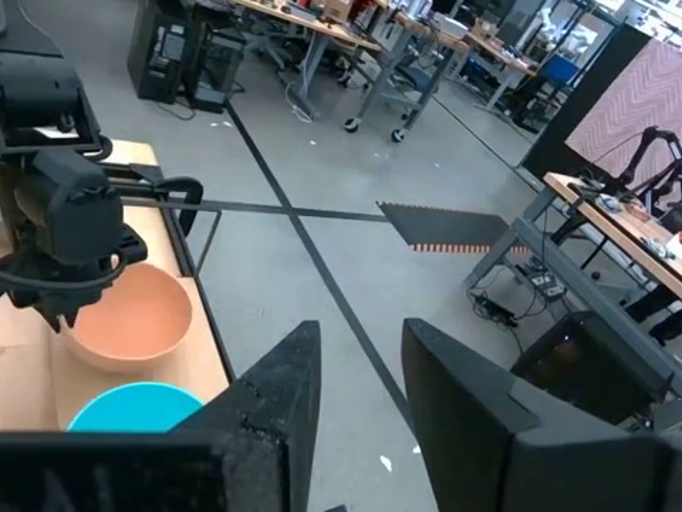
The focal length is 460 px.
The scene depth at the spot at pixel [247, 288] is 205 cm.
Between the orange bowl located at [132, 313] and the spot at pixel [323, 22], the more distant from the lens is the spot at pixel [323, 22].
Of the spot at pixel [215, 138] and the spot at pixel [485, 179], the lower depth value goes to the spot at pixel [215, 138].
A string stretched from the orange bowl located at [132, 313] to the spot at pixel [485, 179] would measure 446 cm.
Between the spot at pixel [282, 171] and the spot at pixel [355, 105], the one closer to the camera is the spot at pixel [282, 171].
